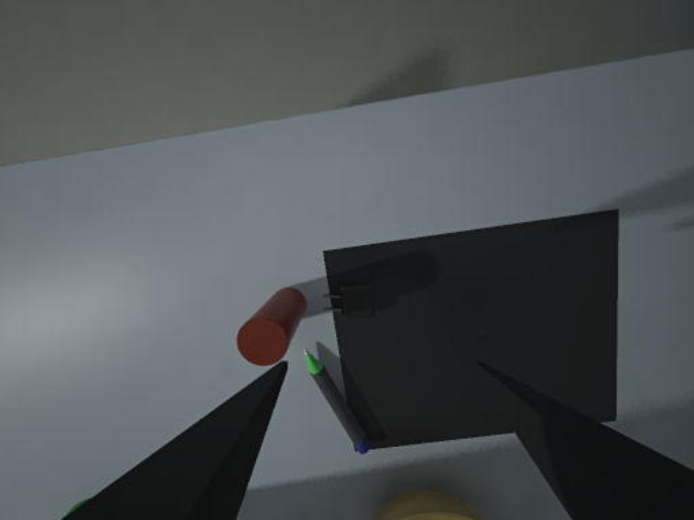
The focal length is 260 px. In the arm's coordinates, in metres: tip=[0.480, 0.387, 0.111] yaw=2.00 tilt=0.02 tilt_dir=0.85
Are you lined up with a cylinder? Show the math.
Cylinder: pixel (271, 328)
Where the gripper would land: (366, 296)
Gap right in the picture ≈ -0.066 m
Gap up in the picture ≈ -0.002 m
Picture right, in the arm's axes = (cos(yaw), sin(yaw)) = (cos(2.00), sin(2.00)) = (-0.416, 0.909)
Picture up, in the arm's axes = (-sin(yaw), cos(yaw)) = (-0.909, -0.416)
Move = gap right × picture right + gap up × picture up = -0.066 × (-0.416, 0.909) + (-0.002) × (-0.909, -0.416) = (0.029, -0.059) m
Goal = tip + move = (0.480, 0.387) + (0.029, -0.059) = (0.509, 0.328) m
Length of the move = √(0.029² + (-0.059)²) = 0.066 m
Lined up (within 0.02 m)? 0.066 ≥ 0.02, so no
